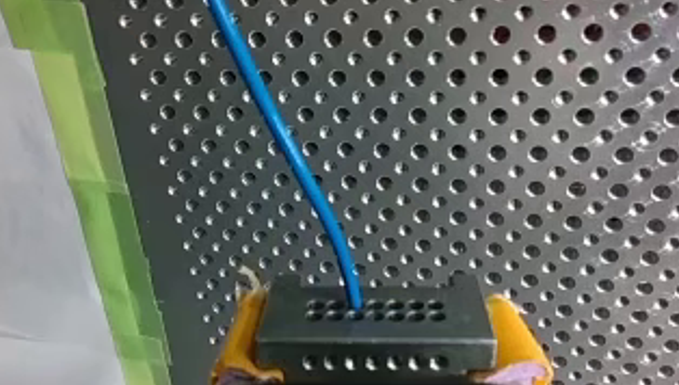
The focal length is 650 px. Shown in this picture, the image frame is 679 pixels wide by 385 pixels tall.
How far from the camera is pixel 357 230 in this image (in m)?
0.379

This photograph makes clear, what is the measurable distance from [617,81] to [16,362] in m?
0.499

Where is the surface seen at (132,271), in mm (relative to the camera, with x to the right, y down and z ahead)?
(-138, 53, 442)

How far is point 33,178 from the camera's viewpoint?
16.70 inches

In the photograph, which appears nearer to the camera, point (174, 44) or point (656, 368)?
point (174, 44)

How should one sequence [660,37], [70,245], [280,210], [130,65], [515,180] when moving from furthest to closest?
[70,245] → [280,210] → [130,65] → [515,180] → [660,37]

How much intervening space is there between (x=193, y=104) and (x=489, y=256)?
0.186 metres

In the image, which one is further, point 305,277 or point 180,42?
point 305,277

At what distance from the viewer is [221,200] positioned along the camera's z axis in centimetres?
39.2

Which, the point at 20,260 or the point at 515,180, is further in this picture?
the point at 20,260

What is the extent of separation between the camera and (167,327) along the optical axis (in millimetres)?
462

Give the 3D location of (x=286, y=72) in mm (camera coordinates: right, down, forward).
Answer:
(-27, -62, 340)

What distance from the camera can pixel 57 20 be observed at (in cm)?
35.8

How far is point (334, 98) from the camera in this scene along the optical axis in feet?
1.116

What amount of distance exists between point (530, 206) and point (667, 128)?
76 mm

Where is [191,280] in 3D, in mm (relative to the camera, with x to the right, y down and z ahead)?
(-98, 58, 432)

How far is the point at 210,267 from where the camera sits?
0.422m

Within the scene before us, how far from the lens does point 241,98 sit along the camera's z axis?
0.354 meters

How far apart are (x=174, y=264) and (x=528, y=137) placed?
24.0cm

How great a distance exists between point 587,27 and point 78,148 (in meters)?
0.291

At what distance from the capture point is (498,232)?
0.357 m

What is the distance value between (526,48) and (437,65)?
0.042 meters

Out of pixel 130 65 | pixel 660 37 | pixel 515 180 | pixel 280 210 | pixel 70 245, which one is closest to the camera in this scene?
pixel 660 37
